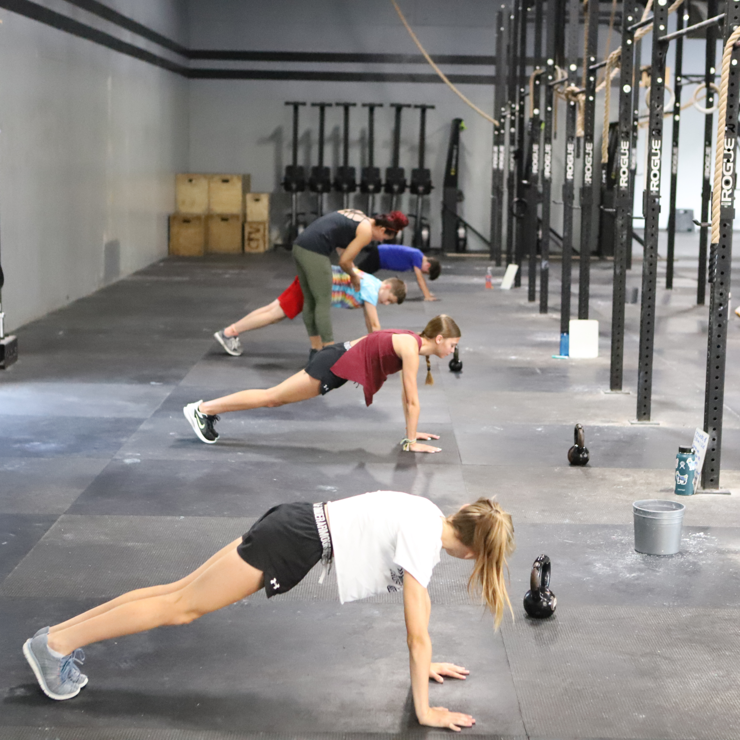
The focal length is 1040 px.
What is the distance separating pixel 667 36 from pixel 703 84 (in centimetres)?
664

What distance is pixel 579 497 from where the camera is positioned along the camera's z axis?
16.7ft

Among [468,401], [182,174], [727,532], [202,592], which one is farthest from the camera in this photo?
[182,174]

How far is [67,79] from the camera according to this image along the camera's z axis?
11242mm

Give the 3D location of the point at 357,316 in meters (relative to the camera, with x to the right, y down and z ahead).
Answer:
(-0.14, -0.58, 11.36)

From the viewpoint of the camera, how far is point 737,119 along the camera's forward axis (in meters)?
4.82

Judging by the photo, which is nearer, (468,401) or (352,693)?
(352,693)

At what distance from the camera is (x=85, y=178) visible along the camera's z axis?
39.2 feet

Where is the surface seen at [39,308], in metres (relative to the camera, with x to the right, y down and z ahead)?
(-3.34, -0.62, 10.51)

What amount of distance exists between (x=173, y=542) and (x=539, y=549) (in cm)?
154

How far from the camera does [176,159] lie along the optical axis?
1794 cm

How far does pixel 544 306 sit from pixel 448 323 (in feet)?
21.4

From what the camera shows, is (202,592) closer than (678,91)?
Yes

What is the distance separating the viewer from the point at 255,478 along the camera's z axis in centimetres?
530

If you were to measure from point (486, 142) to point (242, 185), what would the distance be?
15.0ft

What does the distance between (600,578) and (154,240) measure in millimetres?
13286

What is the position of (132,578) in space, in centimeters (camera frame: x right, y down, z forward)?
(-91, 80, 398)

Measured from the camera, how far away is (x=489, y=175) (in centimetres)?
1923

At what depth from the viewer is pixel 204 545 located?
4340 mm

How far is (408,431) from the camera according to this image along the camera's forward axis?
5.68m

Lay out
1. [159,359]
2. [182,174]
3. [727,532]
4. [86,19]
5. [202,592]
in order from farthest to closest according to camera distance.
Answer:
[182,174] > [86,19] > [159,359] > [727,532] > [202,592]

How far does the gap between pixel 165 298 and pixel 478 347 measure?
14.8ft
